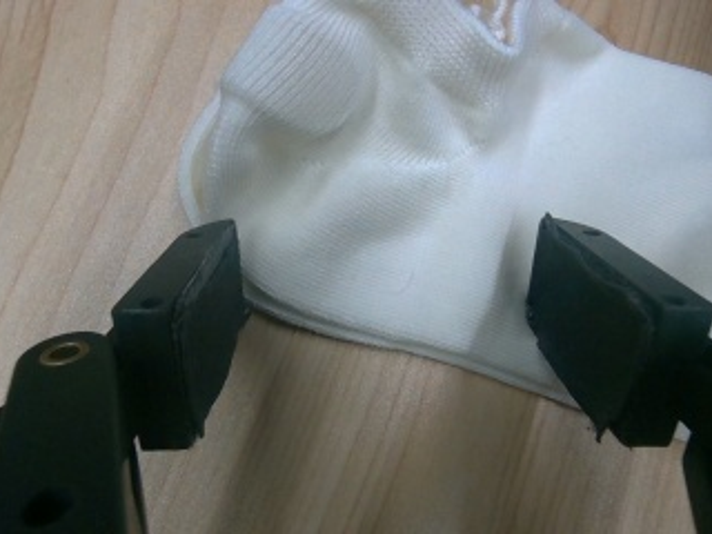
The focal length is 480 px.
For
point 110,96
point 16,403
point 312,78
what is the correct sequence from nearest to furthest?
1. point 16,403
2. point 312,78
3. point 110,96

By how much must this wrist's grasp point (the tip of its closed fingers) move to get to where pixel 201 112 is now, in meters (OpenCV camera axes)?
(-0.042, -0.033, 0.011)

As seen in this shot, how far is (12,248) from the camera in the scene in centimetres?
10.9

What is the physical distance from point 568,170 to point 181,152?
0.089m

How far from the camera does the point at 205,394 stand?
7.1cm

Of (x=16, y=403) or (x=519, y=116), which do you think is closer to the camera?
(x=16, y=403)

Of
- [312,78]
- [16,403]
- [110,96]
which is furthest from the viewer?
[110,96]

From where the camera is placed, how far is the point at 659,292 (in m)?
0.065

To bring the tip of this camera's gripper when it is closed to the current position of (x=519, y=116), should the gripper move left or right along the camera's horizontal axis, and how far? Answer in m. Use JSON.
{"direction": "right", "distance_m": 0.032}

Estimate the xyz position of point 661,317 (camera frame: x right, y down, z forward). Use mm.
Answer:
(39, 6, 62)

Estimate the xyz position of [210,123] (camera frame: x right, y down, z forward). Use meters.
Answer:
(-0.036, -0.035, 0.118)

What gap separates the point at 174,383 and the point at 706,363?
0.229ft

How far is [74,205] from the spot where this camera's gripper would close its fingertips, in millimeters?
71

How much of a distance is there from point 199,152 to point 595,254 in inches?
3.50

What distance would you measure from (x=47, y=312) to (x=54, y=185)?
30 millimetres

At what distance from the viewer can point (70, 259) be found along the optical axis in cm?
10.8

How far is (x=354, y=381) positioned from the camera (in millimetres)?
103

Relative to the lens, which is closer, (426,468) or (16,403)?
(16,403)

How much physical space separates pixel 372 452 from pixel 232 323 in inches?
1.58

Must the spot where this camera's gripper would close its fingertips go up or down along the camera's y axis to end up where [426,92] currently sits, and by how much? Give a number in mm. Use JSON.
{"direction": "up", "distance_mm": 32}

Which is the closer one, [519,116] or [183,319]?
[183,319]

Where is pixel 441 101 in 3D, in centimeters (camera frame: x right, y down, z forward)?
(1.8, -3.5, 10.2)

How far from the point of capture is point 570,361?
0.266 ft

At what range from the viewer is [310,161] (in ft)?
0.318

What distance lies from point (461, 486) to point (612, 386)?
0.042m

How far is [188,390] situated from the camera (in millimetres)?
66

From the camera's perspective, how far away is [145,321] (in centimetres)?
6.3
